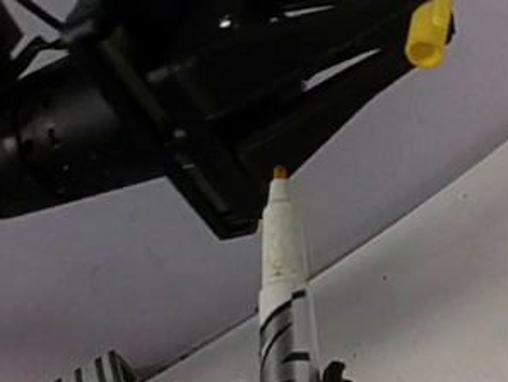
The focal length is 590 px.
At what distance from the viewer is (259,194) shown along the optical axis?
194 mm

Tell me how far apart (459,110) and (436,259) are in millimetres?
185

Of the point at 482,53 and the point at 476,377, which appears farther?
the point at 482,53

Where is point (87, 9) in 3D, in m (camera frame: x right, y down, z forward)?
(-0.048, -0.051, 0.160)

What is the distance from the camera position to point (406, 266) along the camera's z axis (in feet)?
1.964

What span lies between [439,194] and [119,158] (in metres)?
0.529

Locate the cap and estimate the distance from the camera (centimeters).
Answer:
(431, 16), 15.5 centimeters

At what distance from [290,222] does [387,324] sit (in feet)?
1.527

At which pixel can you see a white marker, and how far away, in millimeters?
(286, 332), 98 millimeters

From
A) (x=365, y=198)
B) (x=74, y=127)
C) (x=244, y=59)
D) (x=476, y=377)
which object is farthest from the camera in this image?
(x=365, y=198)

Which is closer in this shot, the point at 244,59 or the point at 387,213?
the point at 244,59

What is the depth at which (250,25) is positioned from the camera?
16.5 centimetres

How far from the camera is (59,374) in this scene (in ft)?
2.103

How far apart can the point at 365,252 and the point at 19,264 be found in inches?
14.36

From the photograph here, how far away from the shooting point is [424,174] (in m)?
0.667

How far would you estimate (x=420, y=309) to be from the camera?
1.802ft

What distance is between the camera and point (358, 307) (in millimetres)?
584

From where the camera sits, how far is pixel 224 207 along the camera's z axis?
0.201 m

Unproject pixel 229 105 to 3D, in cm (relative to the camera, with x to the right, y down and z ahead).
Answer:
(-0.7, -2.4, 16.8)
